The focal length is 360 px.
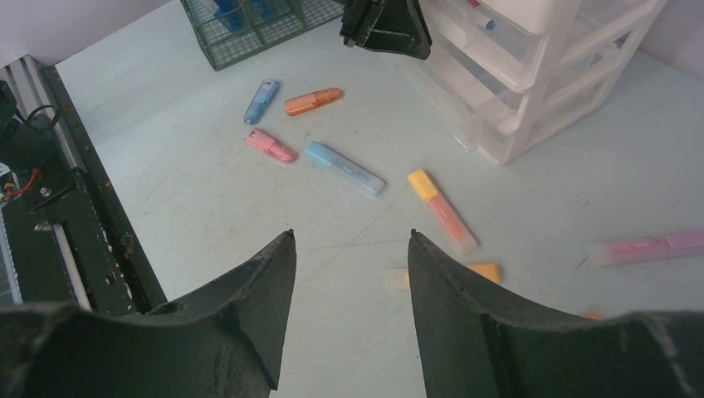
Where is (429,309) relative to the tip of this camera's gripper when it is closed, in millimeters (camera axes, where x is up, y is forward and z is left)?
(-16, -42, -24)

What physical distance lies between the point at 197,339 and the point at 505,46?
0.378 m

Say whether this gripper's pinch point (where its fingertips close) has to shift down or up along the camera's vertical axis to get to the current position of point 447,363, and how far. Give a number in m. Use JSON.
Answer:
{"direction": "down", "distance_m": 0.024}

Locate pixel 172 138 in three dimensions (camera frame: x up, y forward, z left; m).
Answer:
(0.093, 0.549, 0.282)

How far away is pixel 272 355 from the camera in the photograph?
0.353 ft

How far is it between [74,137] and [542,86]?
69.4 cm

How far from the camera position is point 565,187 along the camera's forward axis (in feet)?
1.381

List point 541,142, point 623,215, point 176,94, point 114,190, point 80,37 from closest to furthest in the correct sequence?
point 623,215 → point 541,142 → point 114,190 → point 176,94 → point 80,37

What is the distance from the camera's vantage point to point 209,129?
54.6cm

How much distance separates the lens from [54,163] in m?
0.547

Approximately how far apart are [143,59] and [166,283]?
1.484 feet

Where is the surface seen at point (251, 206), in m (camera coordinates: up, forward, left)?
(-0.009, 0.471, 0.137)

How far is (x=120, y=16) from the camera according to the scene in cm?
76.6

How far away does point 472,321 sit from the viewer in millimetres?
70

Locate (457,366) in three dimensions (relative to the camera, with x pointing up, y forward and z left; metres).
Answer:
(-0.038, 0.080, -0.023)

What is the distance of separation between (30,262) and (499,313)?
0.614 meters

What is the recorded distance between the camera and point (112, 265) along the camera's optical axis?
0.456 meters

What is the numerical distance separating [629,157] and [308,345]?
43.6 centimetres

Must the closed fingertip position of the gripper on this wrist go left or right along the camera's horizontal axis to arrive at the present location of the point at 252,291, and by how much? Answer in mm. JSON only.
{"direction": "left", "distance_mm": 23}

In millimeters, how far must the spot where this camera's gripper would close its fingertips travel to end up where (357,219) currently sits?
291

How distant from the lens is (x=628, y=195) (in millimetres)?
407

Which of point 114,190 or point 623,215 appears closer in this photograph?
point 623,215

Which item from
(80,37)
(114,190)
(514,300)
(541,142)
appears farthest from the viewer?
(80,37)

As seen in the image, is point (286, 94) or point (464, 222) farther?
point (286, 94)

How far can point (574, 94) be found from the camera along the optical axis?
0.379 meters

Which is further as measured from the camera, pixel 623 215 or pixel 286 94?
pixel 286 94

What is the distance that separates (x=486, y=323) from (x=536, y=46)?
31.0 centimetres
